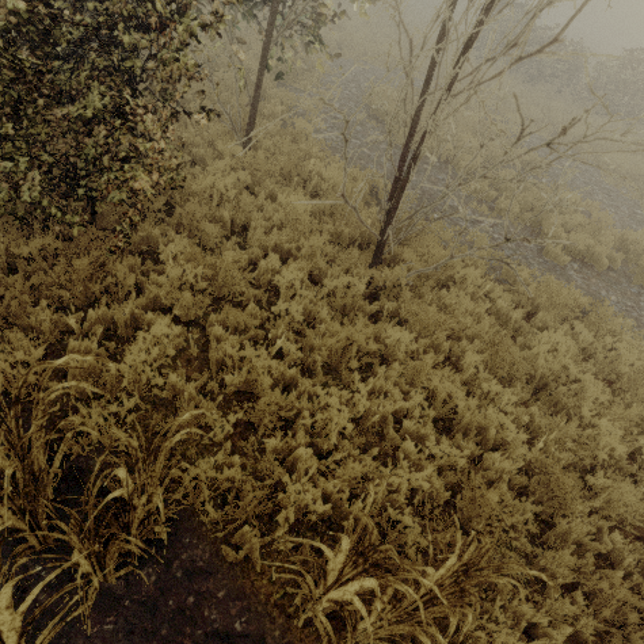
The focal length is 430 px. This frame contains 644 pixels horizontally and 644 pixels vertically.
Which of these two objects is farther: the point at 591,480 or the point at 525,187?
the point at 525,187

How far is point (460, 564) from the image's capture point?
3118mm

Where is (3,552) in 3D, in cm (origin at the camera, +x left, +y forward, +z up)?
(243, 340, -174)

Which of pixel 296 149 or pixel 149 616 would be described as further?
pixel 296 149

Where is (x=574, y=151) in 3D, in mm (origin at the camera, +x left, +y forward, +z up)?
(-9679, 16362, 6608)

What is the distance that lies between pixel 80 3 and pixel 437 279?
570 cm

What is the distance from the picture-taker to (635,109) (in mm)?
20868

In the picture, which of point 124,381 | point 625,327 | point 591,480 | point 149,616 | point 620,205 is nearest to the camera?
point 149,616

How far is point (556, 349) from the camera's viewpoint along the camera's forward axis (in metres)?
6.56

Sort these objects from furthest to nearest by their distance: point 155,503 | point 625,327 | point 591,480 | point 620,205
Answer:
point 620,205 → point 625,327 → point 591,480 → point 155,503

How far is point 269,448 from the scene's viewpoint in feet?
14.0

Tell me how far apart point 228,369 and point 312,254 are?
2877 millimetres

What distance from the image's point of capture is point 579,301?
7.82 m

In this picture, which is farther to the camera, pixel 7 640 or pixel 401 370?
pixel 401 370

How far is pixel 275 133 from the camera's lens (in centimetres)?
963

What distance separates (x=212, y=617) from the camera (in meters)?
3.49

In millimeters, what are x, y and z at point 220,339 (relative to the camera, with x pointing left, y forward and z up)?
(1203, 5126, -191)

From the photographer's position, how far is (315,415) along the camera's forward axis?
4769 millimetres

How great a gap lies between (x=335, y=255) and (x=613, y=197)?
38.0 feet

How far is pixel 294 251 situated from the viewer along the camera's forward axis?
6.55 meters

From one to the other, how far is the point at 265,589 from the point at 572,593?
2863mm

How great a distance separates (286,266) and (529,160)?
35.2 ft

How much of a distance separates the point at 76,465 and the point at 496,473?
4.21 m
